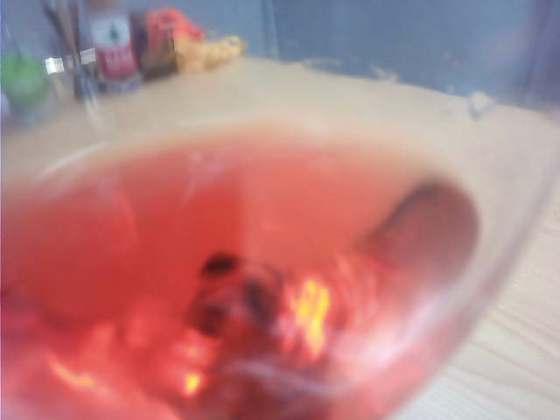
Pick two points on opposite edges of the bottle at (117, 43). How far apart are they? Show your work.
Physical span ≈ 6.3 cm
Endpoints: (94, 48), (131, 41)
Span in pixels = √((131 - 94)² + (48 - 41)²) = 38 px
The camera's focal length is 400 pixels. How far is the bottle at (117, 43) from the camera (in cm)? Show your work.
Distance = focal length × physical span / span in pixels = 400 × 6.3 / 38 = 66.3 cm
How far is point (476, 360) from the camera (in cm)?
25.4
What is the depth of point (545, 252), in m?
0.341
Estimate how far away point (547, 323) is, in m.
0.278
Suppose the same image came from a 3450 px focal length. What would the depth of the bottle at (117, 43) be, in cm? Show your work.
Distance = focal length × physical span / span in pixels = 3450 × 6.3 / 38 = 572.0 cm
